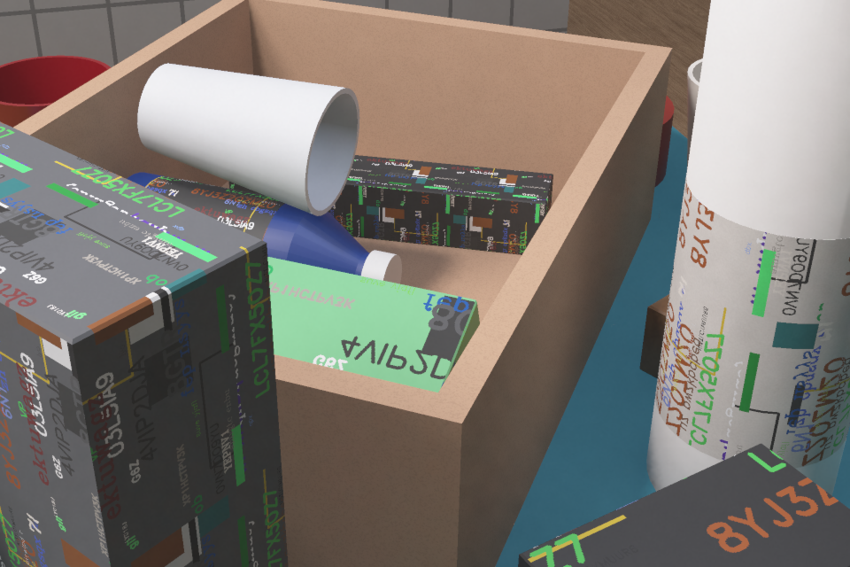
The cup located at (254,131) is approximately 5.9 cm in width.
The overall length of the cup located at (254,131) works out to 12.0 cm.
